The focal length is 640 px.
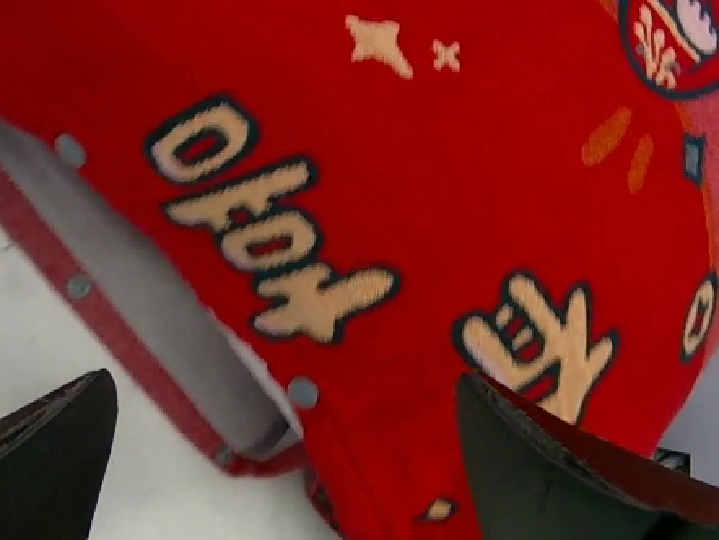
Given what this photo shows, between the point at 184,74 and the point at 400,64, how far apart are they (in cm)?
7.1

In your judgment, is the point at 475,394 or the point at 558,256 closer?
the point at 475,394

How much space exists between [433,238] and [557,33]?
0.279 feet

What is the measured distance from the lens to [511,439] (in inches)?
4.30

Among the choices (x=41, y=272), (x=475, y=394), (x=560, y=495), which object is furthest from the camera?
(x=41, y=272)

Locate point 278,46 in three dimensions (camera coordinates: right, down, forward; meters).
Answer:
(-0.026, -0.071, 0.205)

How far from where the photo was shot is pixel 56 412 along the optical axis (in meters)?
0.110

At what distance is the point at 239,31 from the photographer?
203mm

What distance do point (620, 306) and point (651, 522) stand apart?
20.8cm

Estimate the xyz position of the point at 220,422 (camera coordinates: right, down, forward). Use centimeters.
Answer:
(-7.9, 8.7, 35.5)

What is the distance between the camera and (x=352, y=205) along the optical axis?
0.728 feet

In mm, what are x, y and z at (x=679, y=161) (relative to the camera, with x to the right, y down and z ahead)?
(127, -43, 267)

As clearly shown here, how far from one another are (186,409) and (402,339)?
158mm

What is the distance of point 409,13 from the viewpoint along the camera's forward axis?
8.54 inches

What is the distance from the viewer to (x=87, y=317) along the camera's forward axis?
30.4cm

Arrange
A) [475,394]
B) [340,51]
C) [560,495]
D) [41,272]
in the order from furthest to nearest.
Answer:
[41,272]
[340,51]
[475,394]
[560,495]

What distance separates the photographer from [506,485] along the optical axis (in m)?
0.113

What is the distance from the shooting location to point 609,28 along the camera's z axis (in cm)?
24.7

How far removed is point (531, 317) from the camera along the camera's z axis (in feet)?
0.801

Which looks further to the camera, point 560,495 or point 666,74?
point 666,74

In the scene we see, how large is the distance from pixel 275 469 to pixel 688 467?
67.4 centimetres

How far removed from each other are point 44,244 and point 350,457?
17.2 centimetres

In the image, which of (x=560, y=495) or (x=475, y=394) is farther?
(x=475, y=394)
